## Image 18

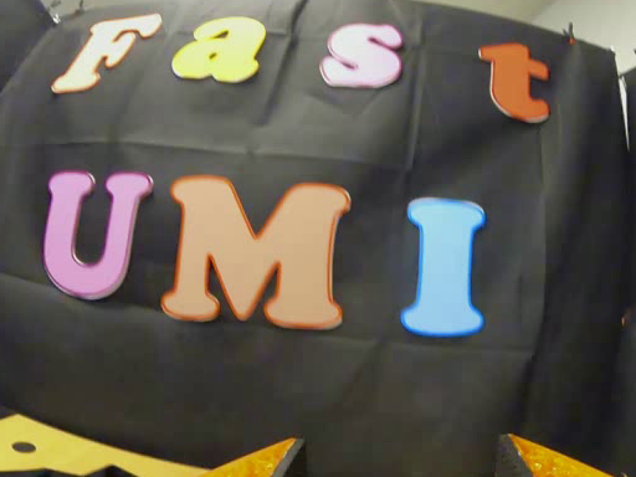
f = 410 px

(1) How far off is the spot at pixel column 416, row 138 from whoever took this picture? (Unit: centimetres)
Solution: about 82.9 centimetres
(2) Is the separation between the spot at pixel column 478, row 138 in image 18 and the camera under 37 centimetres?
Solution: nope
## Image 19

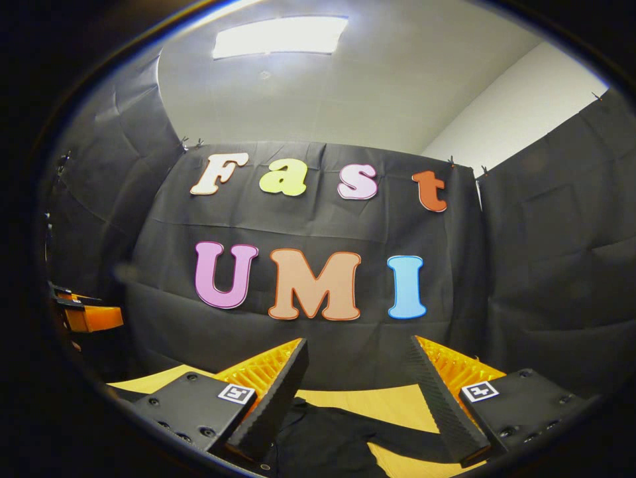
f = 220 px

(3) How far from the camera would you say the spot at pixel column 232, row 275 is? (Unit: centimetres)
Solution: about 82.8 centimetres
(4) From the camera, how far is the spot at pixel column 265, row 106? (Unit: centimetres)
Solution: about 199.1 centimetres
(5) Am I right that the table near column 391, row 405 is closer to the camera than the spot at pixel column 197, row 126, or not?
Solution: yep
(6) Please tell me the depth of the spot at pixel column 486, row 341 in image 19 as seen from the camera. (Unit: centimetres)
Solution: about 67.3 centimetres
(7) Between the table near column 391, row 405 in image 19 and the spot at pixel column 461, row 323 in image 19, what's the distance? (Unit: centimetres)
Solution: about 50.1 centimetres
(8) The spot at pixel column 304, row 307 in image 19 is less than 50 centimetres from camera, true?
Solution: nope
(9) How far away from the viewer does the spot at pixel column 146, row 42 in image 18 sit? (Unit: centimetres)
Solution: about 94.8 centimetres
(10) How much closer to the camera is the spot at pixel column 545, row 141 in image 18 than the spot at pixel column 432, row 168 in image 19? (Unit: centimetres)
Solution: 26.1 centimetres
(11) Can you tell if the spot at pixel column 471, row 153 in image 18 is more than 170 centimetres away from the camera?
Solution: nope
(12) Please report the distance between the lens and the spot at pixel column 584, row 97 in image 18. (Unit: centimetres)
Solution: about 86.6 centimetres
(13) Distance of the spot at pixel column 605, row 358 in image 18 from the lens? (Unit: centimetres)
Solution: about 68.3 centimetres
